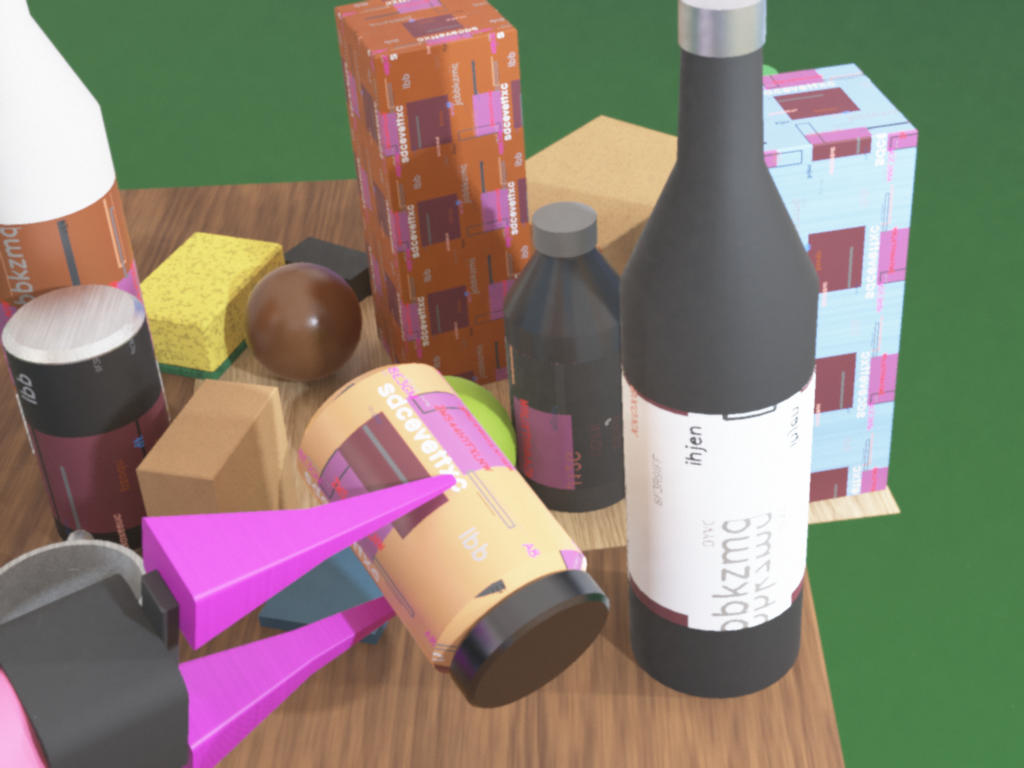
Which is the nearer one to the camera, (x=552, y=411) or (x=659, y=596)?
(x=659, y=596)

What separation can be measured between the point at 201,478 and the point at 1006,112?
9.207 ft

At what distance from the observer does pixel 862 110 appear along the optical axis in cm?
70.0

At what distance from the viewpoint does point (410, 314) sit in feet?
2.784

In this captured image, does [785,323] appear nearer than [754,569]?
Yes

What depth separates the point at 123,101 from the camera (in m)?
3.535

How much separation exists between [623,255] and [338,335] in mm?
178

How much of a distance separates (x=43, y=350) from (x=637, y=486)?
0.916ft

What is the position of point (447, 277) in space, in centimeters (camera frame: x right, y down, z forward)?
(-3.4, -5.7, 84.5)

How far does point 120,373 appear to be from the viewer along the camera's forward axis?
0.733 m

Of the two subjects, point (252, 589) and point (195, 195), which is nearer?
point (252, 589)

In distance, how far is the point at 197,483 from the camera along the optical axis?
71.6 cm

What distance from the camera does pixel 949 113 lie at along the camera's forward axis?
3223 mm

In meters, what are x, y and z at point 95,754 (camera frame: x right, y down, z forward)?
(-0.130, 0.116, 0.496)

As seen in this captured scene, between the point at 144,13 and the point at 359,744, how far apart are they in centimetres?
357.5

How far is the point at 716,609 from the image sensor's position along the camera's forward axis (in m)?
0.655

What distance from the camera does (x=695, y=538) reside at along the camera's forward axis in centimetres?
63.6
